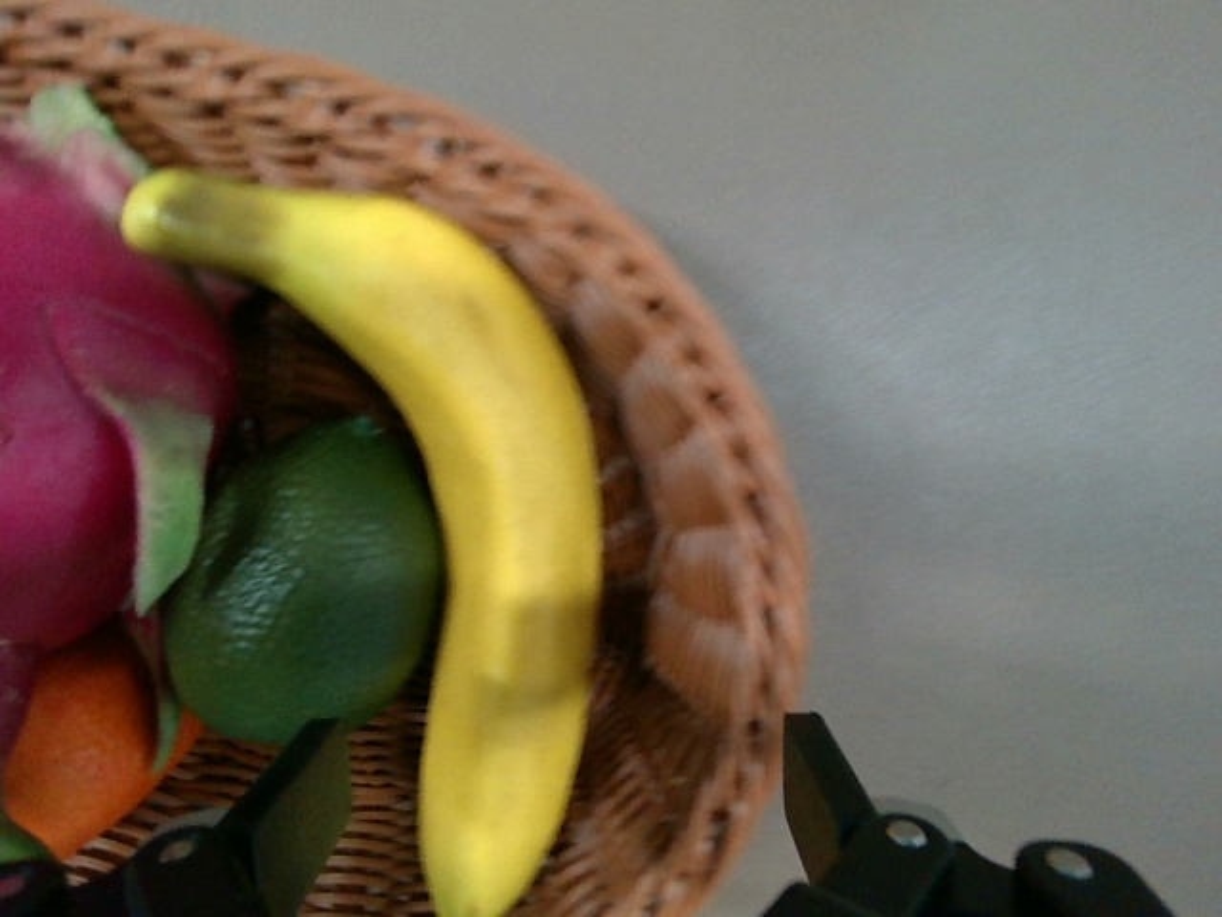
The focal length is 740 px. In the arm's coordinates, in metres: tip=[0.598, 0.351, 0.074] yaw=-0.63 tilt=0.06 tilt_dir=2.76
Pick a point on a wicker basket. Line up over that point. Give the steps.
Wicker basket: at (707, 574)
Where the gripper would land: (577, 685)
Error right in the image ~ 0.033 m
Error up in the image ~ 0.030 m
Image right, in the arm's axes = (cos(yaw), sin(yaw)) = (cos(-0.63), sin(-0.63)) = (0.808, -0.589)
Image up, in the arm's axes = (-sin(yaw), cos(yaw)) = (0.589, 0.808)
Move = error right * image right + error up * image up = 0.033 * (0.808, -0.589) + 0.030 * (0.589, 0.808) = (0.044, 0.005) m
New position = tip + move = (0.598, 0.351) + (0.044, 0.005) = (0.642, 0.356) m
Distance to move = sqrt(0.044**2 + 0.005**2) = 0.044 m
Lined up already (within 0.02 m)? 0.044 >= 0.02, so no
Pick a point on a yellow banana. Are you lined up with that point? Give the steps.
Yellow banana: at (476, 438)
Where the gripper would land: (577, 685)
Error right in the image ~ -0.021 m
Error up in the image ~ 0.064 m
Image right, in the arm's axes = (cos(yaw), sin(yaw)) = (cos(-0.63), sin(-0.63)) = (0.808, -0.589)
Image up, in the arm's axes = (-sin(yaw), cos(yaw)) = (0.589, 0.808)
Move = error right * image right + error up * image up = -0.021 * (0.808, -0.589) + 0.064 * (0.589, 0.808) = (0.021, 0.064) m
New position = tip + move = (0.598, 0.351) + (0.021, 0.064) = (0.619, 0.415) m
Distance to move = sqrt(0.021**2 + 0.064**2) = 0.067 m
Lined up (within 0.02 m)? 0.067 >= 0.02, so no
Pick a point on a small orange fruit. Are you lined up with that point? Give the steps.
Small orange fruit: at (67, 746)
Where the gripper would land: (577, 685)
Error right in the image ~ -0.120 m
Error up in the image ~ -0.007 m
Image right, in the arm's axes = (cos(yaw), sin(yaw)) = (cos(-0.63), sin(-0.63)) = (0.808, -0.589)
Image up, in the arm's axes = (-sin(yaw), cos(yaw)) = (0.589, 0.808)
Move = error right * image right + error up * image up = -0.120 * (0.808, -0.589) + (-0.007) * (0.589, 0.808) = (-0.101, 0.065) m
New position = tip + move = (0.598, 0.351) + (-0.101, 0.065) = (0.497, 0.416) m
Distance to move = sqrt((-0.101)**2 + 0.065**2) = 0.120 m
Lined up (within 0.02 m)? 0.120 >= 0.02, so no
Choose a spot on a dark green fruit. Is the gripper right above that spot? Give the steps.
Dark green fruit: at (304, 593)
Where the gripper would land: (577, 685)
Error right in the image ~ -0.061 m
Error up in the image ~ 0.030 m
Image right, in the arm's axes = (cos(yaw), sin(yaw)) = (cos(-0.63), sin(-0.63)) = (0.808, -0.589)
Image up, in the arm's axes = (-sin(yaw), cos(yaw)) = (0.589, 0.808)
Move = error right * image right + error up * image up = -0.061 * (0.808, -0.589) + 0.030 * (0.589, 0.808) = (-0.032, 0.060) m
New position = tip + move = (0.598, 0.351) + (-0.032, 0.060) = (0.566, 0.411) m
Distance to move = sqrt((-0.032)**2 + 0.060**2) = 0.068 m
Lined up (within 0.02 m)? 0.068 >= 0.02, so no
